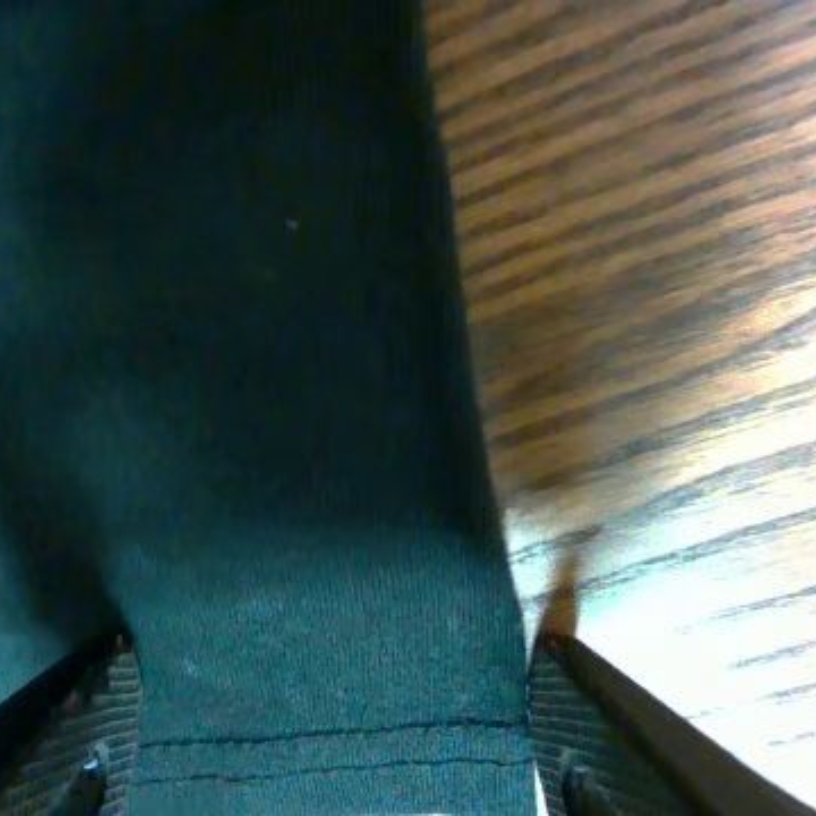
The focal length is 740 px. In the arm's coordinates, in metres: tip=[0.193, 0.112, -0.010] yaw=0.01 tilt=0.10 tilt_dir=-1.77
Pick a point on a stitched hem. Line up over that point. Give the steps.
Stitched hem: at (316, 755)
Spot straight below the gripper: (329, 674)
Gap right in the picture ≈ -0.001 m
Gap up in the picture ≈ -0.009 m
Picture right, in the arm's axes = (cos(yaw), sin(yaw)) = (cos(0.01), sin(0.01)) = (1.000, 0.010)
Picture up, in the arm's axes = (-sin(yaw), cos(yaw)) = (-0.010, 1.000)
Move = gap right * picture right + gap up * picture up = -0.001 * (1.000, 0.010) + (-0.009) * (-0.010, 1.000) = (-0.001, -0.009) m
New position = tip + move = (0.193, 0.112) + (-0.001, -0.009) = (0.192, 0.103) m
Length of the move = sqrt((-0.001)^2 + (-0.009)^2) = 0.009 m
Lined up already (within 0.02 m)? 0.009 < 0.02, so yes
